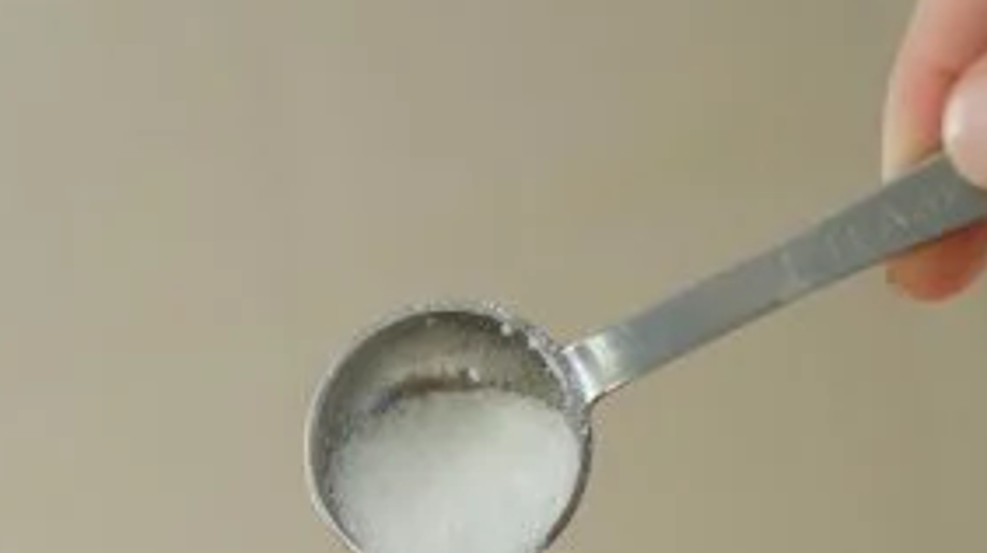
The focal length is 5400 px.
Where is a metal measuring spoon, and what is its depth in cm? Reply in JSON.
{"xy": [565, 386], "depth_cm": 55.0}
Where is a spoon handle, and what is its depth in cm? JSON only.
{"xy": [785, 274], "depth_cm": 53.7}
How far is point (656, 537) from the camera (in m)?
0.742
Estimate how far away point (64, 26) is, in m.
0.682
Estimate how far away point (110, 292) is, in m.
0.693
